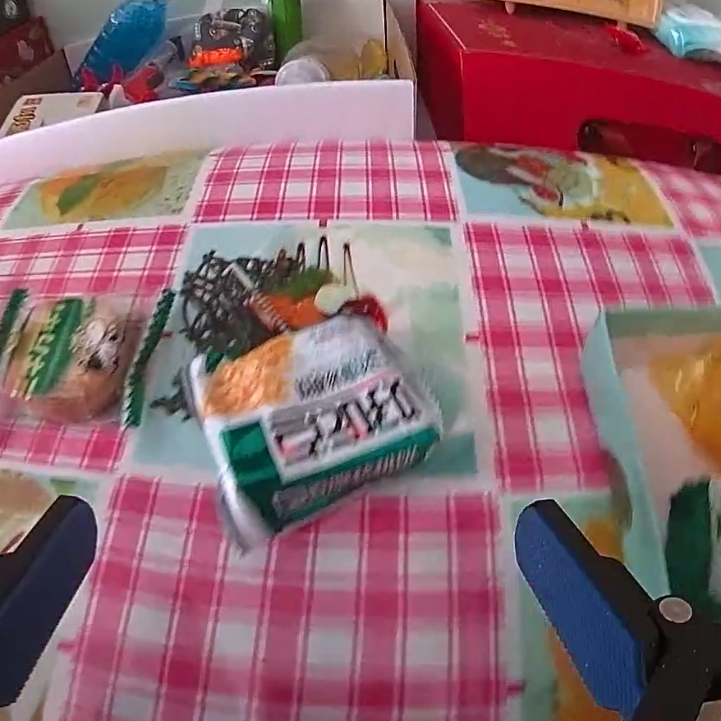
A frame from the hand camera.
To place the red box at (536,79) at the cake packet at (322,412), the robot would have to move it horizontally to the left in the image.
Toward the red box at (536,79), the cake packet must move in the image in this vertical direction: up.
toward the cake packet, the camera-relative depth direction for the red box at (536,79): closer
